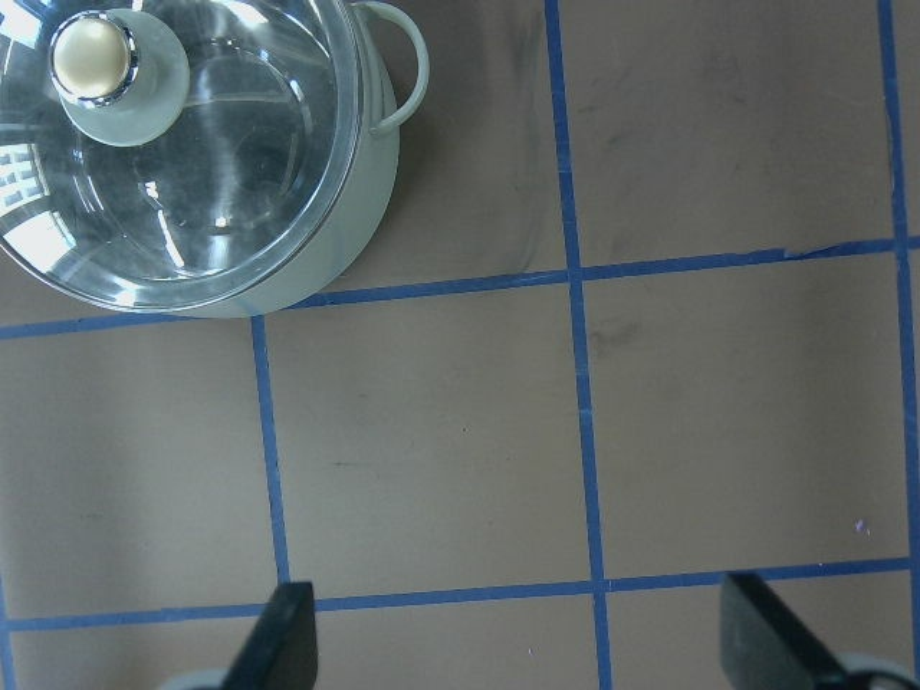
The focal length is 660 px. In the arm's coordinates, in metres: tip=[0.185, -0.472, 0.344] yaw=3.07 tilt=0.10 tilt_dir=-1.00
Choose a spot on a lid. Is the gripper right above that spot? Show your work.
Lid: pixel (167, 186)
Spot straight below the gripper: (509, 417)
Offset right in the picture ~ -0.226 m
Offset up in the picture ~ 0.166 m
Picture right, in the arm's axes = (cos(yaw), sin(yaw)) = (cos(3.07), sin(3.07)) = (-0.997, 0.072)
Picture up, in the arm's axes = (-sin(yaw), cos(yaw)) = (-0.072, -0.997)
Move = offset right * picture right + offset up * picture up = -0.226 * (-0.997, 0.072) + 0.166 * (-0.072, -0.997) = (0.213, -0.182) m
Target = tip + move = (0.185, -0.472) + (0.213, -0.182) = (0.398, -0.654) m
Length of the move = sqrt(0.213**2 + (-0.182)**2) = 0.280 m
Lined up (within 0.02 m)? 0.280 >= 0.02, so no
